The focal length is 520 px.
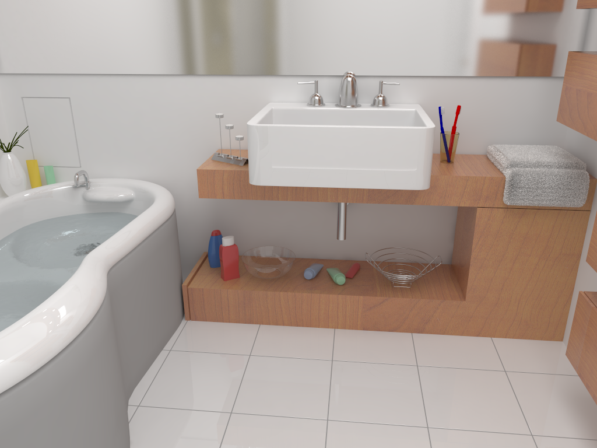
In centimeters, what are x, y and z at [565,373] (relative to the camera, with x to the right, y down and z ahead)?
(102, 57, 198)

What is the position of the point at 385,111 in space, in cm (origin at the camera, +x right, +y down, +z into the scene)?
(36, -46, 213)

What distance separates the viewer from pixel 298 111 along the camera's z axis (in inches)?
85.3

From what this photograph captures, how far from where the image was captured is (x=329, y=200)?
6.76 feet

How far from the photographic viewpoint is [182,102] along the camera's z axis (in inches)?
92.3

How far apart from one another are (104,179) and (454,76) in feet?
5.39

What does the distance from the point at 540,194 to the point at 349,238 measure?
89 cm

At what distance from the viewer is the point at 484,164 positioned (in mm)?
2120

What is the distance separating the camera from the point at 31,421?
1.08m

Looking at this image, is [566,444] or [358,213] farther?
[358,213]

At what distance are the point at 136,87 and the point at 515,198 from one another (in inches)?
66.2

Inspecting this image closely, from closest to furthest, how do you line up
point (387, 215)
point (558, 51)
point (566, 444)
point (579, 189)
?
point (566, 444)
point (579, 189)
point (558, 51)
point (387, 215)

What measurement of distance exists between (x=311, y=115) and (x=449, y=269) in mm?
975

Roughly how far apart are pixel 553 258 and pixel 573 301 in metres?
0.20

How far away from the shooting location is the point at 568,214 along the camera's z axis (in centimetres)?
198

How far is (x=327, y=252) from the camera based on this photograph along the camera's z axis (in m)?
2.54

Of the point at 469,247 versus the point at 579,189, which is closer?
the point at 579,189

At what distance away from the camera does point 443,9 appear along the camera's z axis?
2082 mm

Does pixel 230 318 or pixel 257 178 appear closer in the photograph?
pixel 257 178

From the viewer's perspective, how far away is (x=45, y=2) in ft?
7.35

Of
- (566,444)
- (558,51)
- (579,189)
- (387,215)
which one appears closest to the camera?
(566,444)

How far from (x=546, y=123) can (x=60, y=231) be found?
2116 mm

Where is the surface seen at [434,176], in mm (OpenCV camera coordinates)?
(519, -182, 1980)
